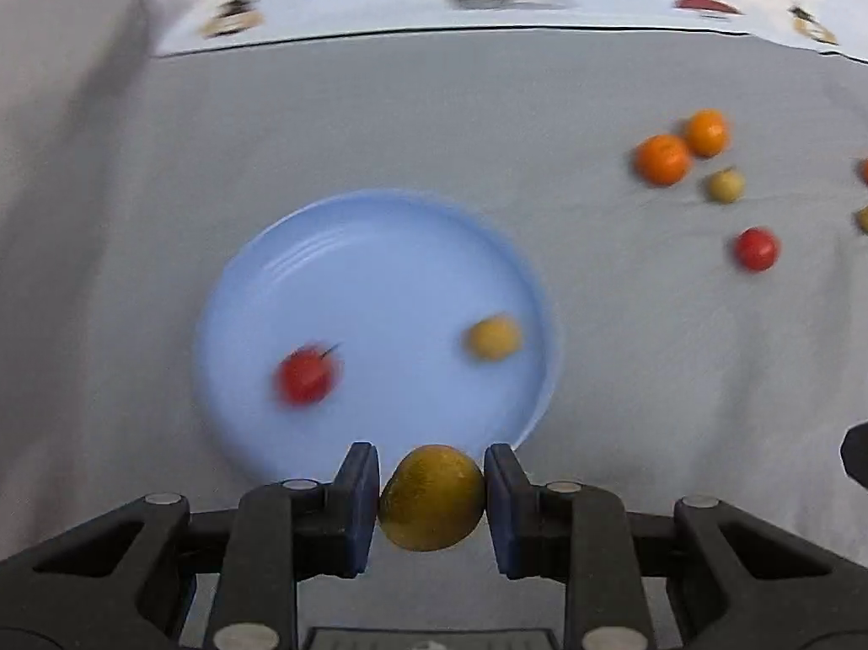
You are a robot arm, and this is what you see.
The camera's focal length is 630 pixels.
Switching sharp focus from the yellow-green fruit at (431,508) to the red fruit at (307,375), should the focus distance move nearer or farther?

farther

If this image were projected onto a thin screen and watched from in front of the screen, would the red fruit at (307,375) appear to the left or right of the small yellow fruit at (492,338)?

left

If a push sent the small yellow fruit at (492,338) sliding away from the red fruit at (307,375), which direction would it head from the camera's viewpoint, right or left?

right

